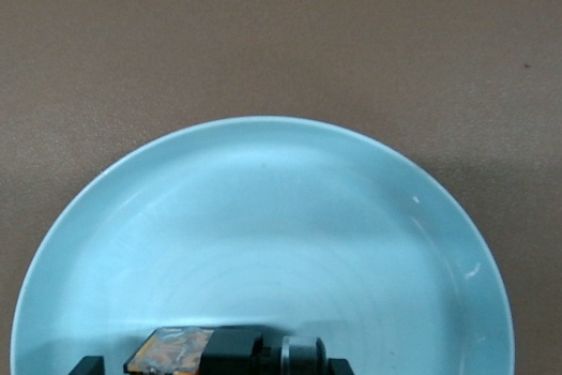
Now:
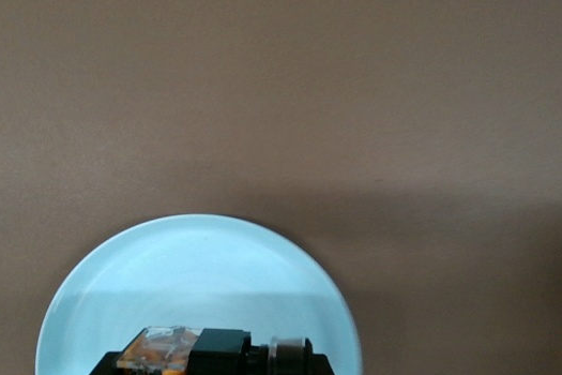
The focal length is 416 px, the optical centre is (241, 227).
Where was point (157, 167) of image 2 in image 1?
[186, 60]
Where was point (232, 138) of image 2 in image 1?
[299, 11]
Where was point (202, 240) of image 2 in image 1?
[260, 166]
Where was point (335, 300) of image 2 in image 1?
[467, 252]
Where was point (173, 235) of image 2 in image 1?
[216, 159]
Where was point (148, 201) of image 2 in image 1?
[173, 114]
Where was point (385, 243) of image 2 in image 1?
[530, 168]
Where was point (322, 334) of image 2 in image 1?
[443, 306]
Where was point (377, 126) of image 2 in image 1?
out of view
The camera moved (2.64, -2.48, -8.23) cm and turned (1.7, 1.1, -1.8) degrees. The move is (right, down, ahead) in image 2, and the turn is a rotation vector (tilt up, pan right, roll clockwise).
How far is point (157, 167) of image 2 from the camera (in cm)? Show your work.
Match in image 1: (186, 60)
Lens distortion: small
Corrected for the turn = (186, 60) rotated by (-1.7, -1.1, 1.8) degrees = (184, 72)
Disparity in y = 72 - 167 = -95 px
Pixels from centre = 72 - 227 = -155 px
Depth = (focal length * move down - pixels from centre * move ahead) / disparity = (416 * (-2.48) - (-155) * (-8.23)) / (-95) = (-1031.68 - 1275.65) / (-95) = -2307.33 / (-95) = 24.3 cm
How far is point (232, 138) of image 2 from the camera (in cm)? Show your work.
Match in image 1: (299, 11)
Lens distortion: small
Corrected for the turn = (299, 11) rotated by (-1.7, -1.1, 1.8) degrees = (297, 29)
Disparity in y = 29 - 138 = -109 px
Pixels from centre = 29 - 227 = -198 px
Depth = (focal length * move down - pixels from centre * move ahead) / disparity = (416 * (-2.48) - (-198) * (-8.23)) / (-109) = (-1031.68 - 1629.54) / (-109) = -2661.22 / (-109) = 24.4 cm
